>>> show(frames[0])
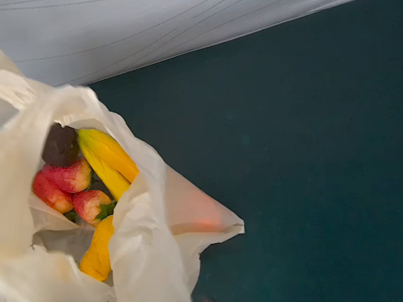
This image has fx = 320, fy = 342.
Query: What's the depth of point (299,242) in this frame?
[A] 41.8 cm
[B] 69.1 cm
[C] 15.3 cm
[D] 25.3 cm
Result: [A]
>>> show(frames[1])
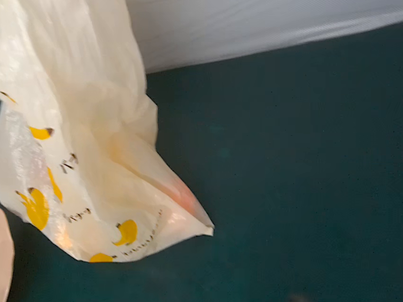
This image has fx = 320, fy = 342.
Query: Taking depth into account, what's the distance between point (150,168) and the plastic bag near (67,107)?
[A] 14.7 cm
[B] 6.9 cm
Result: [A]
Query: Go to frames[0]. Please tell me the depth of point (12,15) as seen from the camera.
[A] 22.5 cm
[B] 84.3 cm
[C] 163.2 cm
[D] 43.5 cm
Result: [D]
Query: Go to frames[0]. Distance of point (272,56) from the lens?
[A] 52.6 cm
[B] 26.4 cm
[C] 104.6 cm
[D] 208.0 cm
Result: [A]
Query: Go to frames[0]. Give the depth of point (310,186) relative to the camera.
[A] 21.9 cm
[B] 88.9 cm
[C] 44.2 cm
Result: [C]
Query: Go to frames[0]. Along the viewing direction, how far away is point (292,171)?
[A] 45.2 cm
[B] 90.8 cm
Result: [A]
